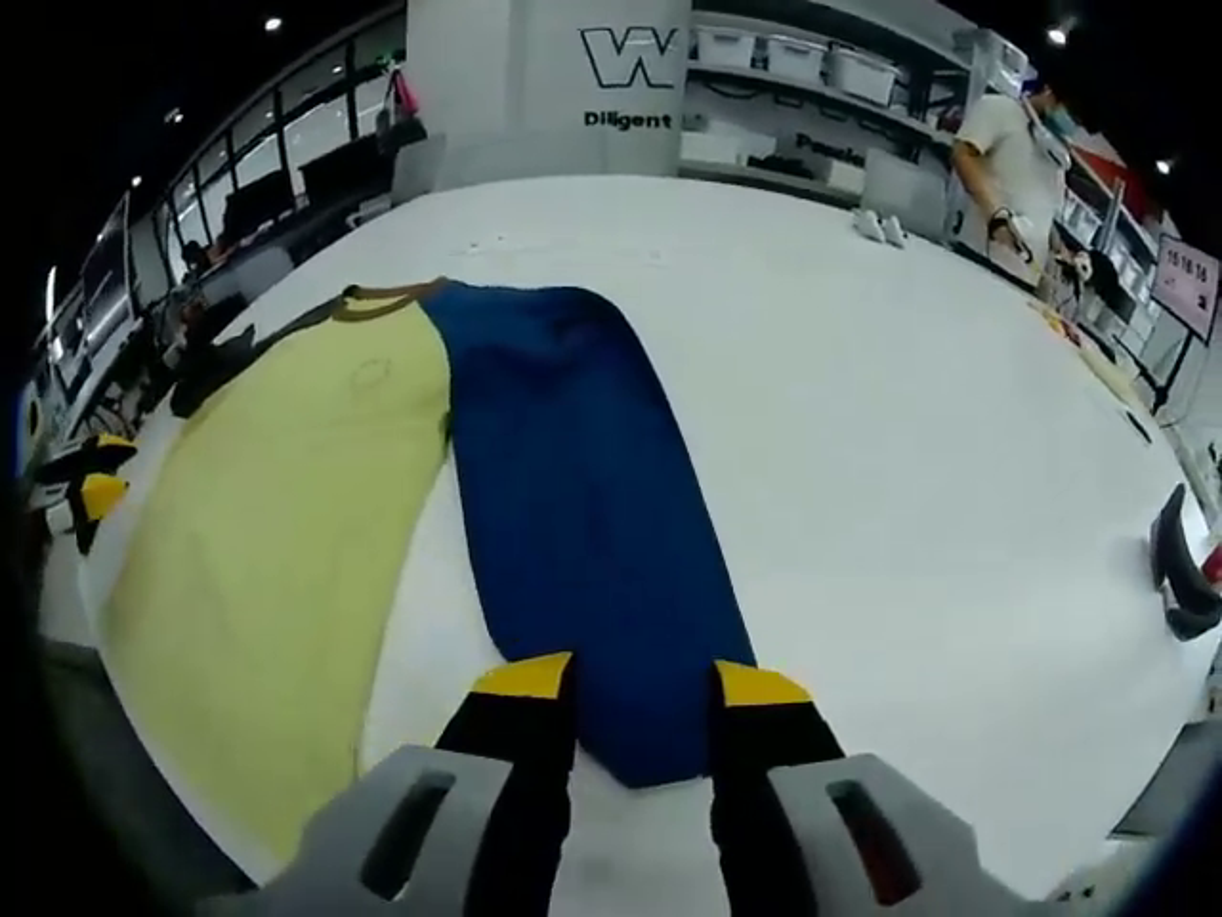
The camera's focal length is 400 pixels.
Wider than 210 mm? I mean the blue sleeve. Answer yes or no. -> No
Along the viewing direction, how far away is the blue sleeve? -> Maybe 172 mm.
